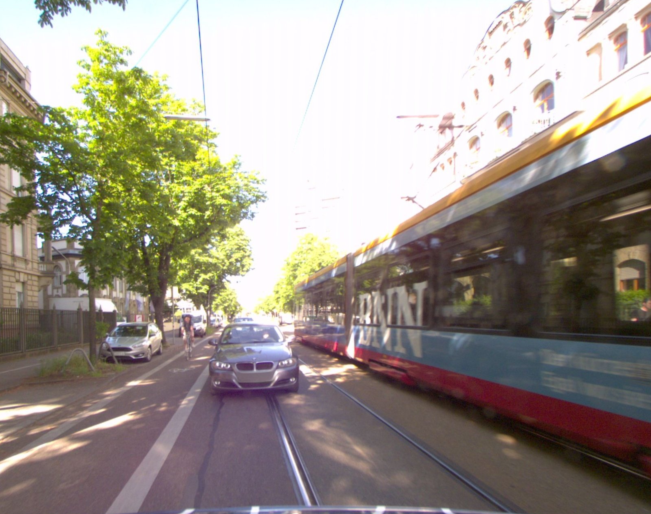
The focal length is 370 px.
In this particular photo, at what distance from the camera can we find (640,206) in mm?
3268

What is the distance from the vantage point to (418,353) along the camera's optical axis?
644 centimetres

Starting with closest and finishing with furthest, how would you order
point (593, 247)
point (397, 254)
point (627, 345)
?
1. point (627, 345)
2. point (593, 247)
3. point (397, 254)

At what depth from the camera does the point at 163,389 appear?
809cm

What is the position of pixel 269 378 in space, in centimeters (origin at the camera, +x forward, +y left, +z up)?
(626, 99, -214)

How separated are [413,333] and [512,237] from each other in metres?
2.78

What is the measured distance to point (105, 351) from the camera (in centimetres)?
1157

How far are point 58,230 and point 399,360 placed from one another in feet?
32.7

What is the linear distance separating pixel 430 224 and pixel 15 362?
1425 cm

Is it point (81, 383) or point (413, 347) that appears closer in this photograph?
point (413, 347)

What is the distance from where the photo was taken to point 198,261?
36.5m

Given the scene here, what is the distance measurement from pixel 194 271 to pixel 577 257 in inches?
1383

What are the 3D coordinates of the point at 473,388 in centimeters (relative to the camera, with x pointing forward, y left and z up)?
(496, -185, -170)

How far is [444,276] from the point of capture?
33.9 ft

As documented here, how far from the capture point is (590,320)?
353 centimetres

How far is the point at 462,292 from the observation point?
18.0ft

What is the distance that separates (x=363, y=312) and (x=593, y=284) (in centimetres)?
621

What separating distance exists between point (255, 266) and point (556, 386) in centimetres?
4180

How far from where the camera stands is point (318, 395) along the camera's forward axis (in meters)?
7.24

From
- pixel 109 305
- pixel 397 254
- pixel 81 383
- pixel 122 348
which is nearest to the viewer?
pixel 397 254

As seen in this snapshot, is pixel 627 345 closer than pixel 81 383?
Yes

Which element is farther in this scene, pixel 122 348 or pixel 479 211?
pixel 122 348

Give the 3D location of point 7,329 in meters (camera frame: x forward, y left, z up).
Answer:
(11.29, 11.43, -2.45)
